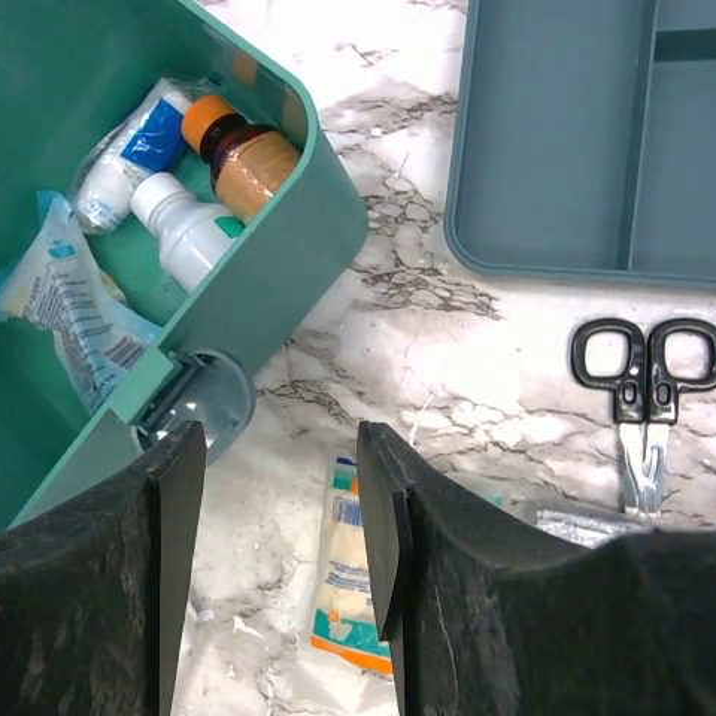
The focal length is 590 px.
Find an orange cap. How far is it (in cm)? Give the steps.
Position in the image: (209, 108)
Endpoints: (184, 138), (222, 100)
Size in pixels = √((222 − 184)² + (138 − 100)²) = 54 px
Real size ≈ 2.6 cm
Distance = focal length × real size / size in pixels = 590 × 2.6 / 54 = 28.4 cm
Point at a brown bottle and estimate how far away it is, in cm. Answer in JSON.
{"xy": [249, 157], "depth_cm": 27.0}
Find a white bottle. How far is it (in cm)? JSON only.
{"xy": [193, 230], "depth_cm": 27.6}
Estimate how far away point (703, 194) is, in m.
0.257
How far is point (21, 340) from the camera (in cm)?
35.6
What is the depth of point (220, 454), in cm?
20.6
